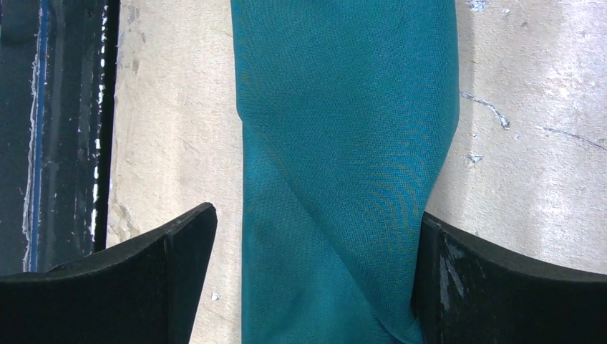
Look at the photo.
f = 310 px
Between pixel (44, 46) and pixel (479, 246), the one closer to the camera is pixel (479, 246).
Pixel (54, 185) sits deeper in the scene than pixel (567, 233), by 0.102 m.
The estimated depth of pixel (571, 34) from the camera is 0.130 m.
